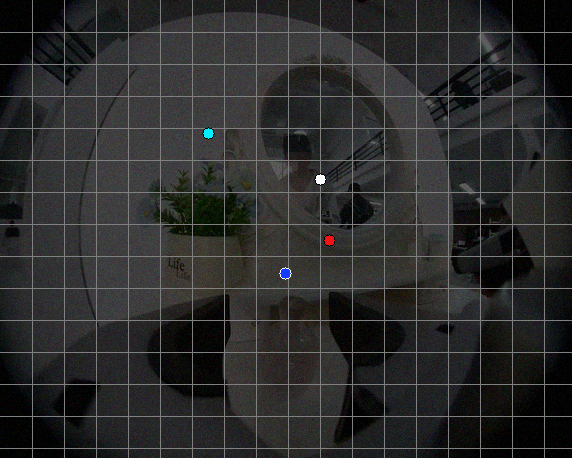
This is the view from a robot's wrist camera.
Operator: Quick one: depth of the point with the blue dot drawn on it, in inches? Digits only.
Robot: 10.9
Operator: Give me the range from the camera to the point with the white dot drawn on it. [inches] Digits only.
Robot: 13.0
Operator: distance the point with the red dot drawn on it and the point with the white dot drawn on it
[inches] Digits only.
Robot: 6.2
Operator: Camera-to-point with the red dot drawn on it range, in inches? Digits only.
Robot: 11.8
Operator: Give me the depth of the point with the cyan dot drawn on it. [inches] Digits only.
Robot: 10.1
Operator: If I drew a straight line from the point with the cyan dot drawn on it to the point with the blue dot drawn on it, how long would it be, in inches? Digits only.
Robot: 14.6
